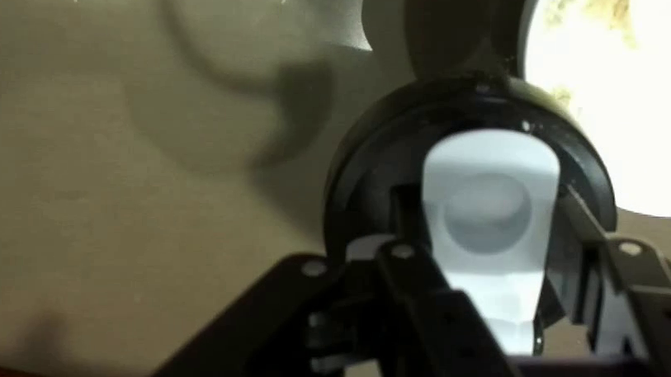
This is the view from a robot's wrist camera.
[request] Along the viewing direction, how far away is pixel 286,165, in millimeters? No need to be exact. Don't use digits.
[reply] Three hundred sixty-nine millimetres
[request] i need the depth for pixel 342,303
Use millimeters. No need to be exact. Don't use digits.
[reply] One hundred eighteen millimetres
[request] From pixel 361,351, how far is pixel 172,185, in millimeters? No need to be exact. Don't use digits.
[reply] Two hundred eighty-three millimetres
[request] 200 millimetres: is pixel 149,274 farther than that from the camera? (Y/N)
[reply] Y
[request] What's the spatial distance between pixel 342,303 and pixel 286,165, in millimeters? No need to be exact. Don't use digits.
[reply] Two hundred fifty-six millimetres
[request] If I'm looking through this camera, how far away is pixel 172,185, in millimeters? No need to be exact. Don't use digits.
[reply] Three hundred eighty-three millimetres
